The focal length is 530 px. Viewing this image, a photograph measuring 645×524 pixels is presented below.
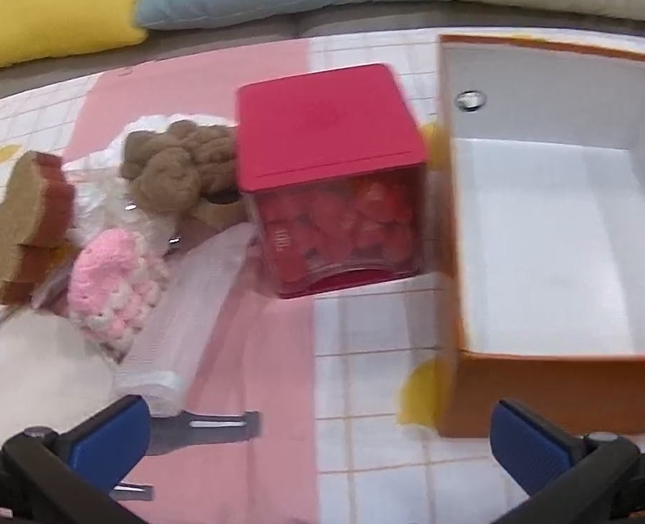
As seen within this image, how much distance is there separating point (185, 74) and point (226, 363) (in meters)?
0.403

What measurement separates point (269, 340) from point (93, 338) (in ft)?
0.428

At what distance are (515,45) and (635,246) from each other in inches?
7.80

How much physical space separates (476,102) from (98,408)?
404mm

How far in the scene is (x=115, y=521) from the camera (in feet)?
0.201

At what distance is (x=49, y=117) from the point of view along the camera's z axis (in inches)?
24.18

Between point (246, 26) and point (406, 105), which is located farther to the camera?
point (246, 26)

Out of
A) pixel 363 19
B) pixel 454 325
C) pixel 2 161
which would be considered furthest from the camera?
pixel 363 19

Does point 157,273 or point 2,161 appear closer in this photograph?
point 157,273

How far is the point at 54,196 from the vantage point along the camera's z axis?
0.348 meters

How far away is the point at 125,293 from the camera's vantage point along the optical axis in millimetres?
355

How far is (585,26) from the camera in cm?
63.0

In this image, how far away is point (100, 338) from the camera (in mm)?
356

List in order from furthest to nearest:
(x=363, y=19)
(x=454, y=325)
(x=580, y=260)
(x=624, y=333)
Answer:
(x=363, y=19), (x=580, y=260), (x=624, y=333), (x=454, y=325)

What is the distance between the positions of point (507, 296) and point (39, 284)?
0.373 meters

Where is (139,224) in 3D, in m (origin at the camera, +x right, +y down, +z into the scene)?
(-0.149, -0.031, 0.414)

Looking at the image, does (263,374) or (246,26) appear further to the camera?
(246,26)

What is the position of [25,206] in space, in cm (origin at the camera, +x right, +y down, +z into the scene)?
(-22.3, -4.3, 35.2)

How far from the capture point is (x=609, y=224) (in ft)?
1.359

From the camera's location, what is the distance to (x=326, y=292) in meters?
0.406

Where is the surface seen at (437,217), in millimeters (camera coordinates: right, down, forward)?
(84, -33, 381)

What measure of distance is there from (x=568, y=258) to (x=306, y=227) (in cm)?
21.6

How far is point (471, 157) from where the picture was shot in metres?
0.473
